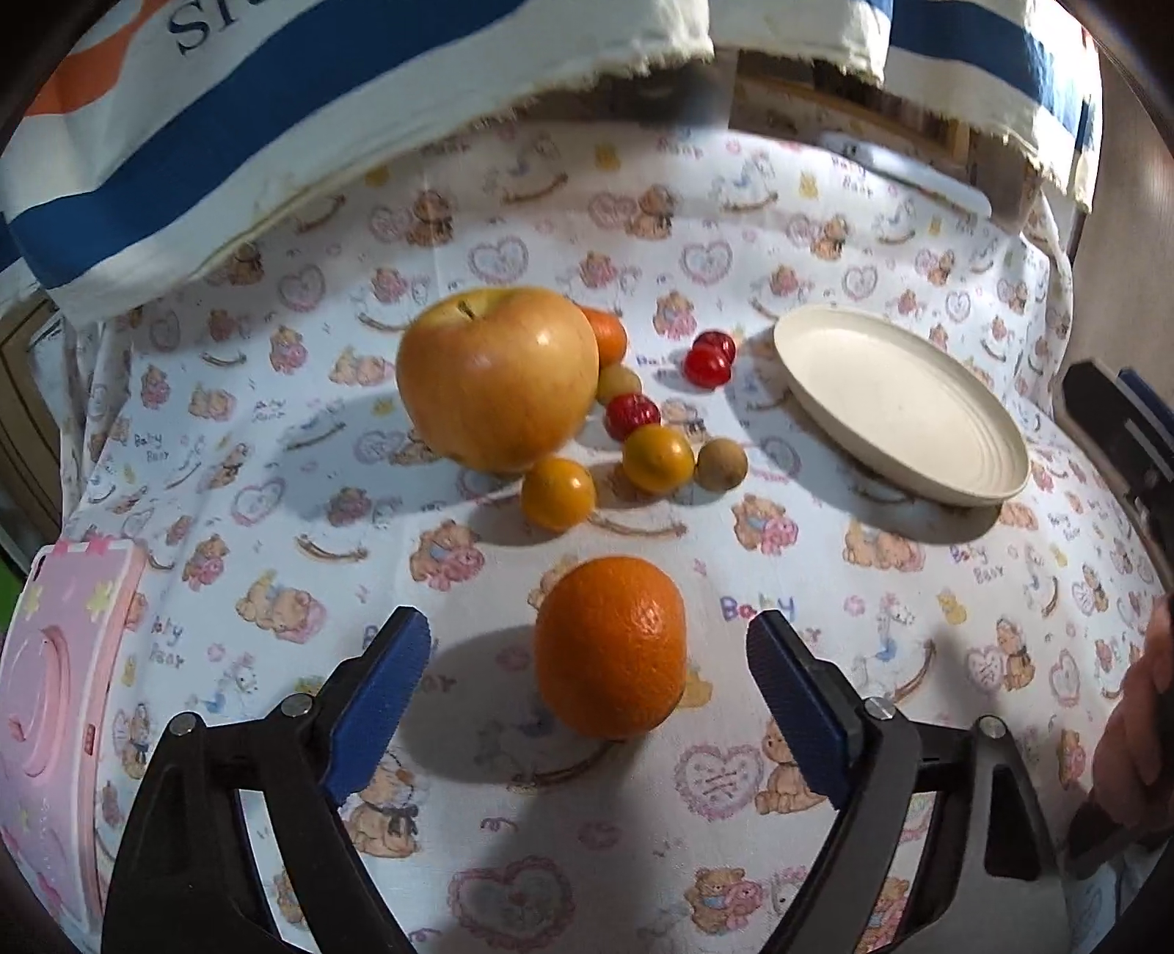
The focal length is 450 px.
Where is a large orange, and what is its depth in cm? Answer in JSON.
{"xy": [610, 646], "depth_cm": 9.7}
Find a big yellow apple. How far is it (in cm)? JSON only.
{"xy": [500, 375], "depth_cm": 14.6}
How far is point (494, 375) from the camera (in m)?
0.146
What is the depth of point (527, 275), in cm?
25.1
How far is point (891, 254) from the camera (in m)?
0.247
